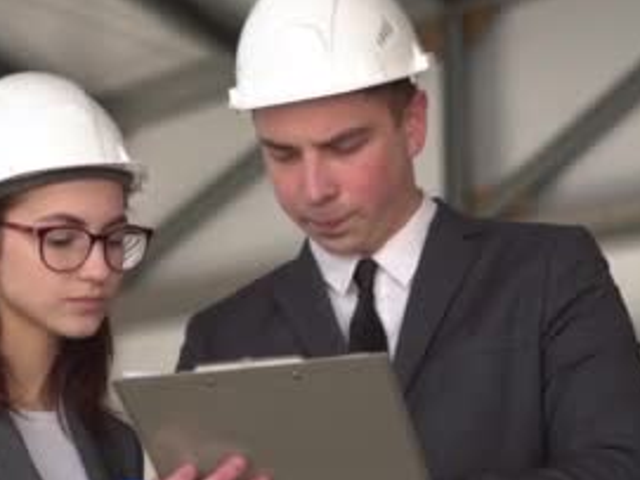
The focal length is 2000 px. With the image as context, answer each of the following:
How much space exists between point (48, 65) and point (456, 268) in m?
8.87

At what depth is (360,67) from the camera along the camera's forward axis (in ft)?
12.6

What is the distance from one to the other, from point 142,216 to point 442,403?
29.6ft

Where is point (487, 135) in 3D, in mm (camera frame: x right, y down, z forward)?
(945, -586, 11364)

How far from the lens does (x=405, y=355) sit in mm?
3602

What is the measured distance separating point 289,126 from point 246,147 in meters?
8.38

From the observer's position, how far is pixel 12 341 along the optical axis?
3785 millimetres

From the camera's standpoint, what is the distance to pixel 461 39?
37.6 ft

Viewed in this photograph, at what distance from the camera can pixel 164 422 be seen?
3163mm

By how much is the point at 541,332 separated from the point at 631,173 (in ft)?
24.1

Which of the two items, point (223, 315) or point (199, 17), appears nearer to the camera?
point (223, 315)

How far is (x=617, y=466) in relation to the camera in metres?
3.40

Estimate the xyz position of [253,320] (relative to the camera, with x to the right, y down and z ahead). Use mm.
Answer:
(-128, 156, 3882)

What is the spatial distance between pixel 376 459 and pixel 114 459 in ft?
2.76

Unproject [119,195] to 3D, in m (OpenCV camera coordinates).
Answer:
(-0.38, -0.09, 3.81)

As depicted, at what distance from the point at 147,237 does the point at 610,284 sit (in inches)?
34.2

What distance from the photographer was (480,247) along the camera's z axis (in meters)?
3.77

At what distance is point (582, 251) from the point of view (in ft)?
12.3

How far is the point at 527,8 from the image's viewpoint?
1136 centimetres

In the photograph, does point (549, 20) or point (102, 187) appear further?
point (549, 20)

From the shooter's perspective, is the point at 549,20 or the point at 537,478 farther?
the point at 549,20
